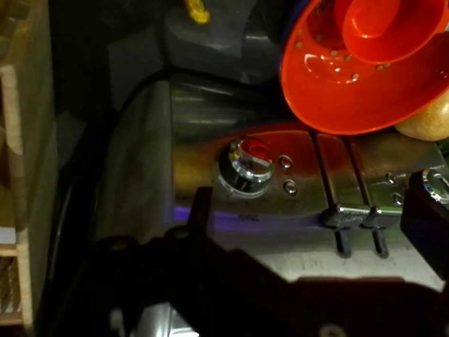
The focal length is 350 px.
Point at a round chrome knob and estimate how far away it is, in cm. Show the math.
Location: (245, 159)
Endpoints: (246, 138), (246, 196)
Apparent size = 196 - 138 = 58 px
Actual size: about 3.7 cm
Distance = focal length * actual size / apparent size = 350 * 3.7 / 58 = 22.3 cm
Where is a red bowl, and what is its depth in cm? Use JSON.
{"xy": [352, 97], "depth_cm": 28.4}
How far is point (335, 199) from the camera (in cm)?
24.1
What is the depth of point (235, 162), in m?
0.205
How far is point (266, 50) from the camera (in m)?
0.264
